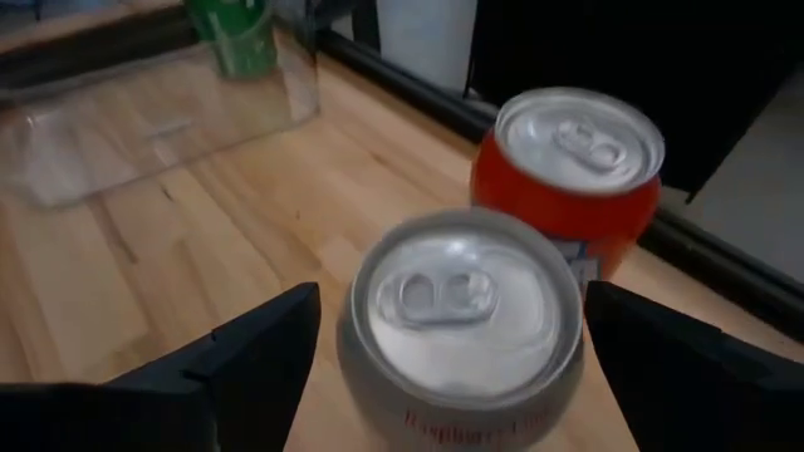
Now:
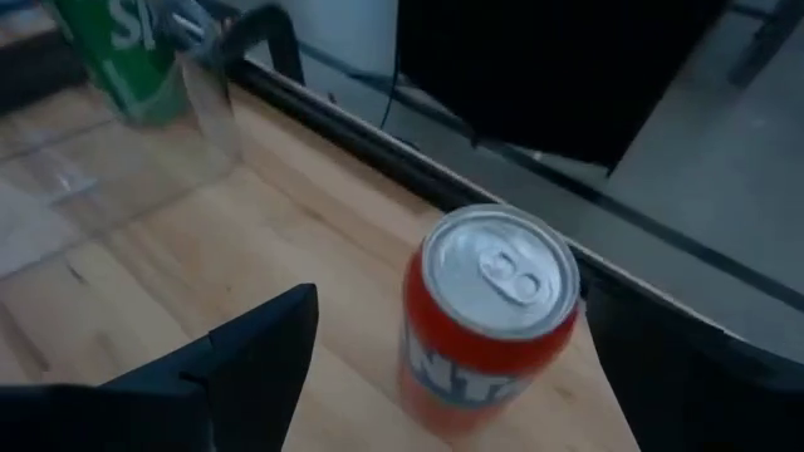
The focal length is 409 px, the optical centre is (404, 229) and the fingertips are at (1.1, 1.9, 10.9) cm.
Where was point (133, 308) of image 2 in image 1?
[210, 223]
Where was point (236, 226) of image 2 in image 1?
[309, 165]
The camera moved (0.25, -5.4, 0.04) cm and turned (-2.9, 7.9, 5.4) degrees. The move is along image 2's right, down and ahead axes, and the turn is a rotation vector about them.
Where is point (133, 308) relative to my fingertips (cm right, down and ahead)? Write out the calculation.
Match in image 1: (210, 223)
Lens distortion: small
Without the rotation = (210, 223) rotated by (2.9, -7.9, -5.4) degrees = (135, 224)
Disparity in y = 224 - 308 = -84 px
Pixels from centre = 224 - 229 = -5 px
Depth = (focal length * move down - pixels from centre * move ahead) / disparity = (409 * (-5.4) - (-5) * 0.04) / (-84) = (-2208.6 - (-0.2)) / (-84) = -2208.4 / (-84) = 26.3 cm
Right of the camera ≈ -17.6 cm
Down from the camera ≈ 5.2 cm
From the fingertips = (right, down, depth) - fingertips = (-17.6, 5.2, 26.3) - (1.1, 1.9, 10.9) = (-18.7, 3.3, 15.4) cm
If I closed now, would that point be between the fingertips? no
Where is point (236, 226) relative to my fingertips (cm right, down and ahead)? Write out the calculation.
Match in image 1: (309, 165)
Lens distortion: small
Without the rotation = (309, 165) rotated by (2.9, -7.9, -5.4) degrees = (239, 153)
Disparity in y = 153 - 226 = -73 px
Pixels from centre = 153 - 229 = -76 px
Depth = (focal length * move down - pixels from centre * move ahead) / disparity = (409 * (-5.4) - (-76) * 0.04) / (-73) = (-2208.6 - (-3.04)) / (-73) = -2205.56 / (-73) = 30.2 cm
Right of the camera = (x - centre x) * depth / focal length = (236 - 404) * 30.2 / 409 = -12.4 cm
Down from the camera = (y - centre y) * depth / focal length = (226 - 229) * 30.2 / 409 = -0.2 cm
From the fingertips = (right, down, depth) - fingertips = (-12.4, -0.2, 30.2) - (1.1, 1.9, 10.9) = (-13.5, -2.1, 19.3) cm
If I closed now, would that point be between the fingertips? no
